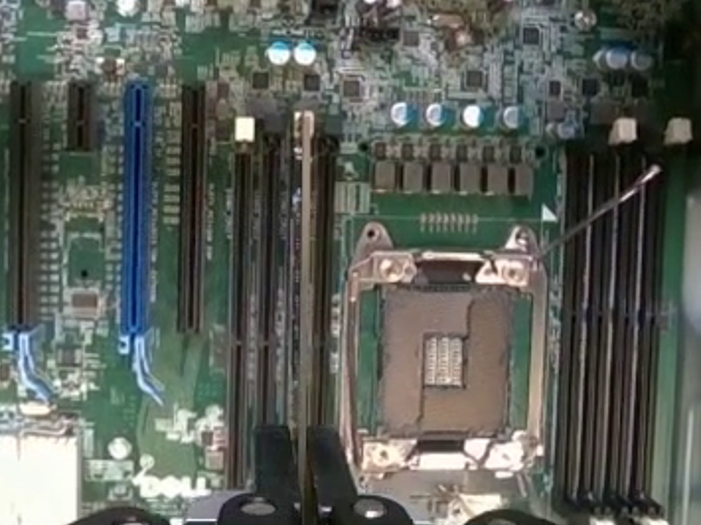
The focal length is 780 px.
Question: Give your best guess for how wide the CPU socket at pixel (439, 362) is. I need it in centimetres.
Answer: 7.8 cm

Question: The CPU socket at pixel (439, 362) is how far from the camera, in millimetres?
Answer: 292 mm

